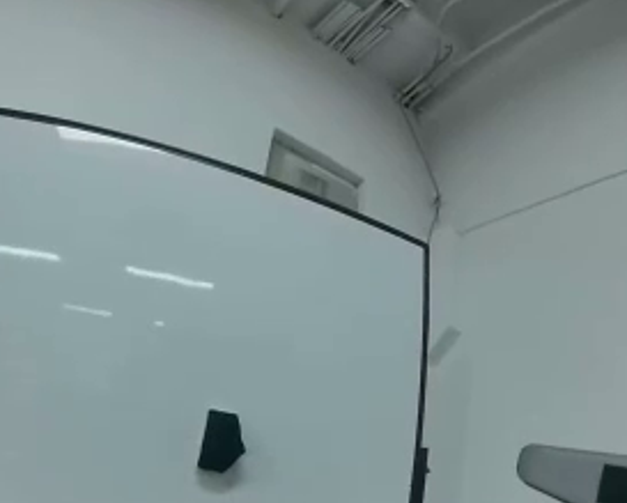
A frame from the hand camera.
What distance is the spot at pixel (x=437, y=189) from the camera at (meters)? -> I'd say 1.921 meters.
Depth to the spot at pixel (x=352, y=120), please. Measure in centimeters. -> Roughly 178.0 centimeters.
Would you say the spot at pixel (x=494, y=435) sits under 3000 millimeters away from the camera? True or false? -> True
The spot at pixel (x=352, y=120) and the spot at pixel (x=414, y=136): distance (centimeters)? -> They're about 53.2 centimeters apart.
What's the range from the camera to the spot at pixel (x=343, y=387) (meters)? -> The spot at pixel (x=343, y=387) sits about 0.729 meters away.
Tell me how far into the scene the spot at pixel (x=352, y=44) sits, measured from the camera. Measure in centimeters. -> The camera is 195.4 centimeters from the spot at pixel (x=352, y=44).
